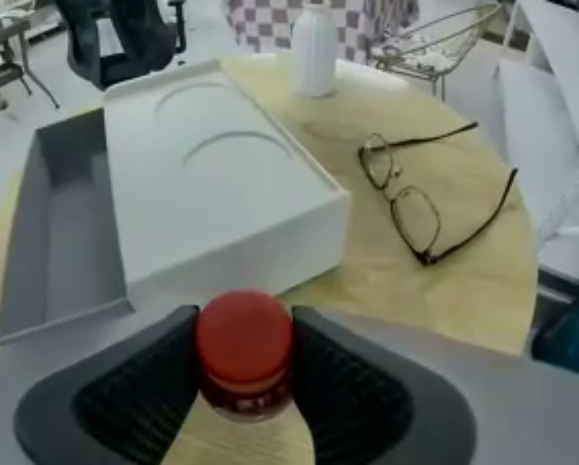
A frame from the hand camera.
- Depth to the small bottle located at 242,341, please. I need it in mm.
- 101 millimeters
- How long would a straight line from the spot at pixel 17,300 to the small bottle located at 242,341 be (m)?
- 0.185 meters
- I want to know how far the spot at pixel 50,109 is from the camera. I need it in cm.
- 168.0 centimeters
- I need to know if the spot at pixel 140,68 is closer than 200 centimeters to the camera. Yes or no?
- yes
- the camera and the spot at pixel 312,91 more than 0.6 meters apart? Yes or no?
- no
